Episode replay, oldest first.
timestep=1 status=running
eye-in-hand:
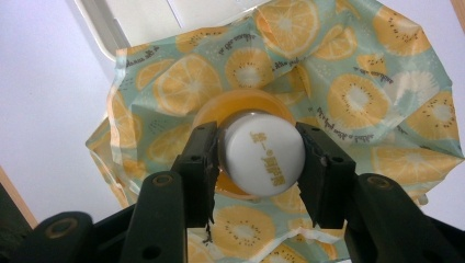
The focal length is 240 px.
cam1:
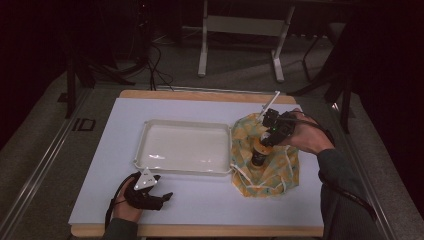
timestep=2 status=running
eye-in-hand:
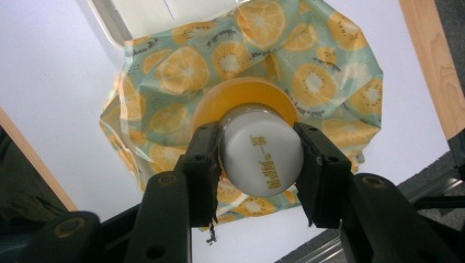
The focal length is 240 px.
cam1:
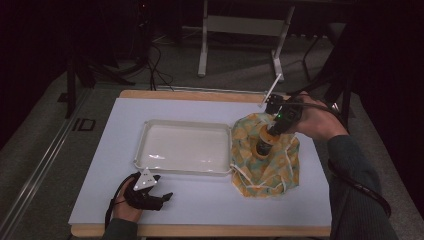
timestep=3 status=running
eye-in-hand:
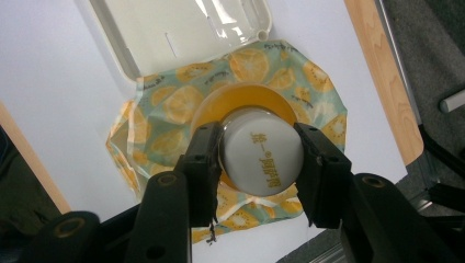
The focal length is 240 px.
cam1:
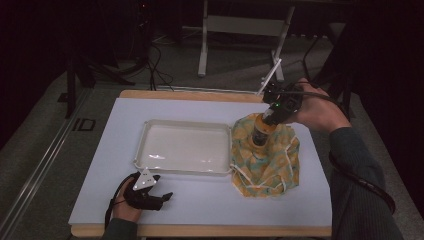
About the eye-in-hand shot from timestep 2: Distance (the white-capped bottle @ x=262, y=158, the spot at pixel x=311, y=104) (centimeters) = 17.9
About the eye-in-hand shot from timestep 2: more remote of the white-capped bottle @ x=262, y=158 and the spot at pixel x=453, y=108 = spot at pixel x=453, y=108
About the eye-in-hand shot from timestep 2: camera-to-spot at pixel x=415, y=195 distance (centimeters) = 111.6
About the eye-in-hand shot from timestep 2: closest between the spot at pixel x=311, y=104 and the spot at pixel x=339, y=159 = spot at pixel x=339, y=159
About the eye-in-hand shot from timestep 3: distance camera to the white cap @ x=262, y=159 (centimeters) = 9.0
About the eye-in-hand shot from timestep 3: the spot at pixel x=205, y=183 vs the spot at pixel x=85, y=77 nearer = spot at pixel x=205, y=183
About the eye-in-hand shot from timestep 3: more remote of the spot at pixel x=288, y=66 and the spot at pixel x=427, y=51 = spot at pixel x=427, y=51
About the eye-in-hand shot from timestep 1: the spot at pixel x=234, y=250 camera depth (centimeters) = 18.2
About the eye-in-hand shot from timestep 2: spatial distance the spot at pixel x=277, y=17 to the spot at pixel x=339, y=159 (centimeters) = 19.8
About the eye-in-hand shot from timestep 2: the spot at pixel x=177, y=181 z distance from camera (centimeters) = 7.2
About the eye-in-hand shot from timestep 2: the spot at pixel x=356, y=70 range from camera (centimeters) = 23.4
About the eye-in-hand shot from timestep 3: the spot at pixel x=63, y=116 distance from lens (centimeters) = 30.5
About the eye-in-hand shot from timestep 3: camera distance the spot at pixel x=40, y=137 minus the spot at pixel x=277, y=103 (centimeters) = 16.8
